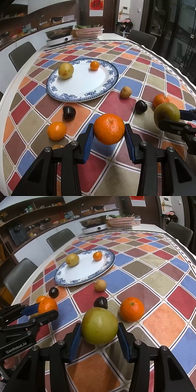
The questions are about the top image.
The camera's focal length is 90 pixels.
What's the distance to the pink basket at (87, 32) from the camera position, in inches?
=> Maybe 21.8in.
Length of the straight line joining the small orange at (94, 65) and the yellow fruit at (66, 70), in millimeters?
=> Close to 91mm.
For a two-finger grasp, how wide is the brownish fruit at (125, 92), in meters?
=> 0.025m or so.
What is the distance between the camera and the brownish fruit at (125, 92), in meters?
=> Depth: 0.204m.
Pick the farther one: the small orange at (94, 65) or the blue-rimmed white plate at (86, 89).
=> The small orange, I'd say.
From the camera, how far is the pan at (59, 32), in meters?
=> 0.489m or so.
